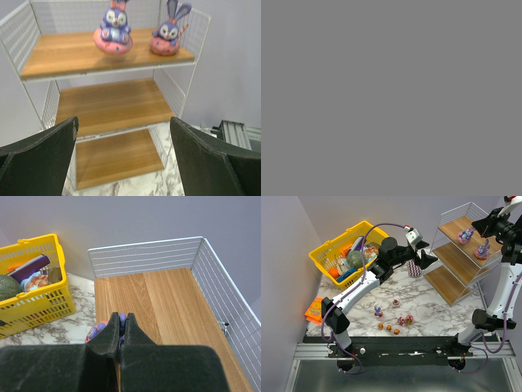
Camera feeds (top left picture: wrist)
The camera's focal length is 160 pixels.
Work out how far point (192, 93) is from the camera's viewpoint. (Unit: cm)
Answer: Its depth is about 67.9 cm.
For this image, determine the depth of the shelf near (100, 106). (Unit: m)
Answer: Depth: 0.434 m.
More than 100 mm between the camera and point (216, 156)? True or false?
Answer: false
